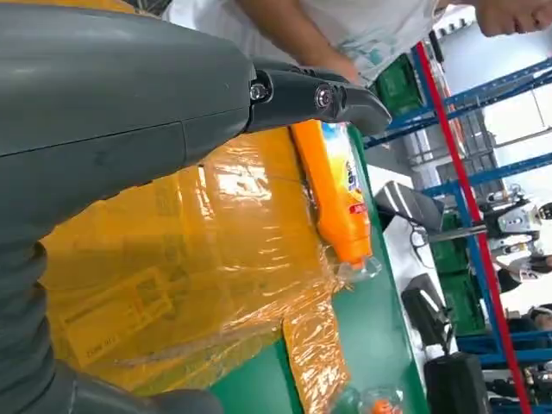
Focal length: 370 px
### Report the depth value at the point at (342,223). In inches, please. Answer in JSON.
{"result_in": 18}

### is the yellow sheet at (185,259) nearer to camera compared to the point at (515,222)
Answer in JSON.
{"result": true}

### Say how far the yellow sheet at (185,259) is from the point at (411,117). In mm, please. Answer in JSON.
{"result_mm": 1731}

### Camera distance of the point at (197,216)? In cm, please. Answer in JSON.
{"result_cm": 31}

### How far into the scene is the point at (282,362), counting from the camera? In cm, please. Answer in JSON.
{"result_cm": 36}

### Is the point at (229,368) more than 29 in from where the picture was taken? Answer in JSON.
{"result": false}

